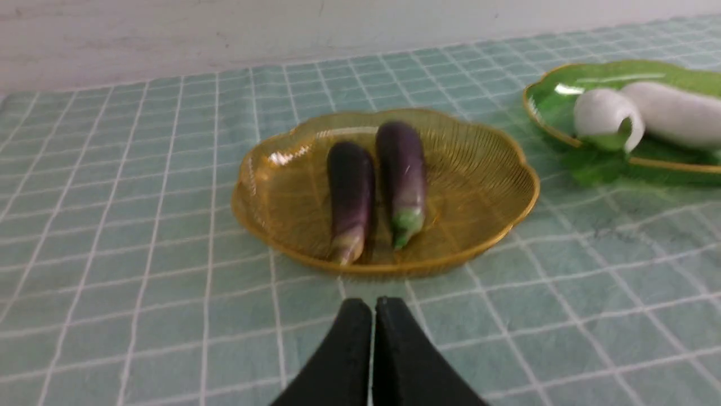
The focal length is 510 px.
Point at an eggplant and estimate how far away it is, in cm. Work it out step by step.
Position in the image: (351, 172)
Endpoints: (331, 203), (374, 202)
Size in the image = √((374 - 331)² + (203 - 202)²) = 43 px
Real size ≈ 3.4 cm
Distance from the camera = focal length × real size / size in the image = 510 × 3.4 / 43 = 40.3 cm
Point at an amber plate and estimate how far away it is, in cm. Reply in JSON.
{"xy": [484, 186], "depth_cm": 45.0}
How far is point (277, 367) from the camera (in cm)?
31.1
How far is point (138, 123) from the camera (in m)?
0.606
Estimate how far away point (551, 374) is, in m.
0.297
